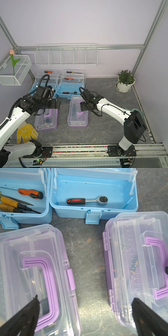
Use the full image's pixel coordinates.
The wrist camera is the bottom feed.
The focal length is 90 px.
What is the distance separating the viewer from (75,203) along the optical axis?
33.3 centimetres

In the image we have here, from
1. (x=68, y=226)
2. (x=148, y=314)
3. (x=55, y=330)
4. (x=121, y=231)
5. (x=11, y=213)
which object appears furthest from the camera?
(x=68, y=226)

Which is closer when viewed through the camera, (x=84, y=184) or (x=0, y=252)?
(x=0, y=252)

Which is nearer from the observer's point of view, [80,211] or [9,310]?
[9,310]

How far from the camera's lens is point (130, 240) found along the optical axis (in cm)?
22.1

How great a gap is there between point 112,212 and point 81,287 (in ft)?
0.803

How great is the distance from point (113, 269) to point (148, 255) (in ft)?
0.284

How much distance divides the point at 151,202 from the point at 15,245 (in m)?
0.500

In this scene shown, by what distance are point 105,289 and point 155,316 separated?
0.860 ft

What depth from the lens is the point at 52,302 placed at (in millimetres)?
186

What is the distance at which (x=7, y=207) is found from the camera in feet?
0.986

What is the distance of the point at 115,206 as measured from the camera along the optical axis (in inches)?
14.15

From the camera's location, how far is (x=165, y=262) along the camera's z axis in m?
0.212

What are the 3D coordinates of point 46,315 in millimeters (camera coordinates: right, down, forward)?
(-73, 116, 185)

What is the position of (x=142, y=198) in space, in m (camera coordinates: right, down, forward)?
(0.241, -0.204, 0.385)

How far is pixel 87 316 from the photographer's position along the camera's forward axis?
0.998 feet

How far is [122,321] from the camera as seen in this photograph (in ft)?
0.668
